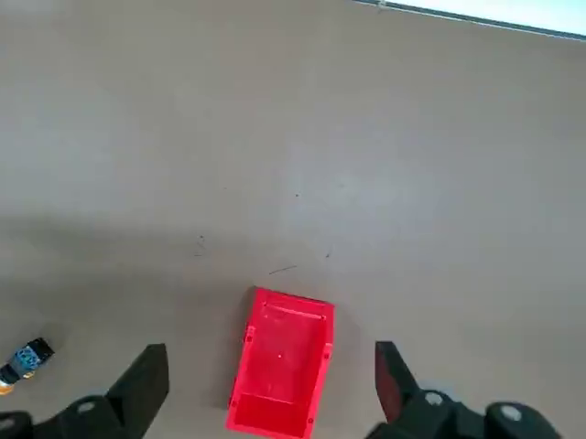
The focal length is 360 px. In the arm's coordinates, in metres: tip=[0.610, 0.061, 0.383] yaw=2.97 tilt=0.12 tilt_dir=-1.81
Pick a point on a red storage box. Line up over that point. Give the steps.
Red storage box: at (281, 362)
Where the gripper would land: (287, 258)
Offset right in the picture ≈ -0.011 m
Offset up in the picture ≈ -0.155 m
Picture right, in the arm's axes = (cos(yaw), sin(yaw)) = (cos(2.97), sin(2.97)) = (-0.985, 0.171)
Picture up, in the arm's axes = (-sin(yaw), cos(yaw)) = (-0.171, -0.985)
Move = offset right × picture right + offset up × picture up = -0.011 × (-0.985, 0.171) + (-0.155) × (-0.171, -0.985) = (0.037, 0.151) m
Target = tip + move = (0.610, 0.061) + (0.037, 0.151) = (0.647, 0.212) m
Distance to move = √(0.037² + 0.151²) = 0.155 m
Lined up to begin with (within 0.02 m)? 0.155 ≥ 0.02, so no
